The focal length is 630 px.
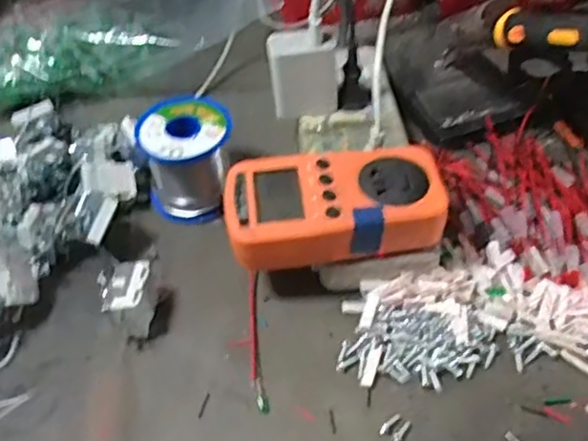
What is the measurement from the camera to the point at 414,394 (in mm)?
355

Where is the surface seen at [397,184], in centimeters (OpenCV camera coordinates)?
(6.1, -2.1, 37.3)

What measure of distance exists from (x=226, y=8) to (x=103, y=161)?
185 millimetres

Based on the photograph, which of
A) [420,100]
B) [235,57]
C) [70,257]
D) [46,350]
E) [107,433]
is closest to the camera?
[107,433]

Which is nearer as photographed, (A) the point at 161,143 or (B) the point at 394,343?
(B) the point at 394,343

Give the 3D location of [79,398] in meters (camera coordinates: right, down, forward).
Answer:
(-0.126, 0.105, 0.367)

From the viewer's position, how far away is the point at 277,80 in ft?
1.484

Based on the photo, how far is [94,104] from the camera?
553 mm

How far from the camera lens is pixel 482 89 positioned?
0.514 meters

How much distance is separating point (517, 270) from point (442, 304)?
5.8cm

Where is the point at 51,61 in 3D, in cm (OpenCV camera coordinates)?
(-20.2, -13.2, 51.9)

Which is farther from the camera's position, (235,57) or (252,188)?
(235,57)

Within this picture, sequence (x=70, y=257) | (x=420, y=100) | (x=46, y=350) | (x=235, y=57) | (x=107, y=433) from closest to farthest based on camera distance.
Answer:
(x=107, y=433)
(x=46, y=350)
(x=70, y=257)
(x=420, y=100)
(x=235, y=57)

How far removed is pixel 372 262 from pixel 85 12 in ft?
1.262

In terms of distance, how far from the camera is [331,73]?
1.494ft

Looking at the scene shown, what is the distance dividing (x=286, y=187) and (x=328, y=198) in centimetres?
2.7

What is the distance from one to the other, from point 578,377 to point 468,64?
0.922ft

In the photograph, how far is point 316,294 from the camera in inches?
15.87

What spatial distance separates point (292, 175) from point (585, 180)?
0.710ft

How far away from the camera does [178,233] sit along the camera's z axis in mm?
446

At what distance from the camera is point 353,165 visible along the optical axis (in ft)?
1.268

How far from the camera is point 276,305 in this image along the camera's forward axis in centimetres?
40.0
